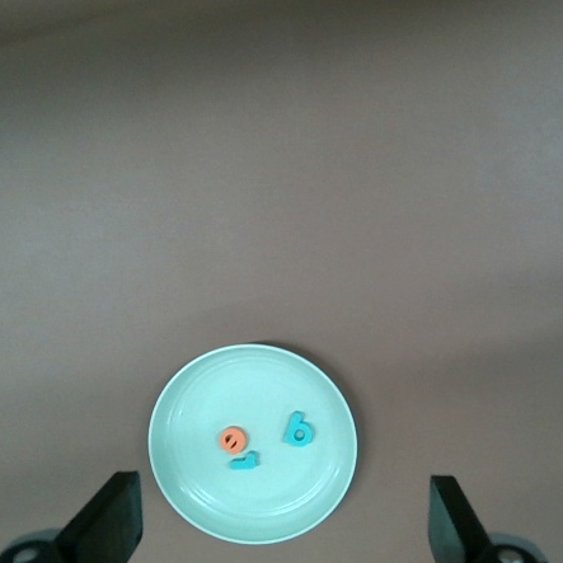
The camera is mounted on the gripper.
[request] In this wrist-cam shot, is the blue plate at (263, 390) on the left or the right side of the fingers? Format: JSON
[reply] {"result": "left"}
